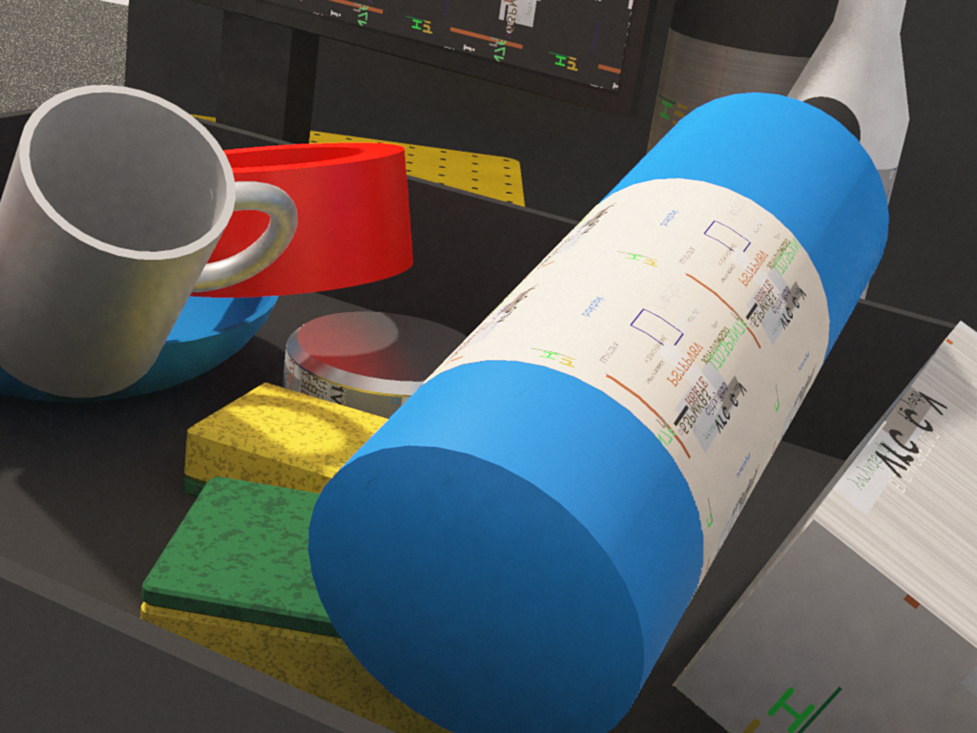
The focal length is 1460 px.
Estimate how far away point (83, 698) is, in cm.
32.8
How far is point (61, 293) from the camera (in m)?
0.470
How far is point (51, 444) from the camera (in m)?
0.553
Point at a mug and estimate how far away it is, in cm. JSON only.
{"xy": [124, 198], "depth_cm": 53.0}
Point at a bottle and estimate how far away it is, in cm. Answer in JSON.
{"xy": [603, 427], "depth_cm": 33.5}
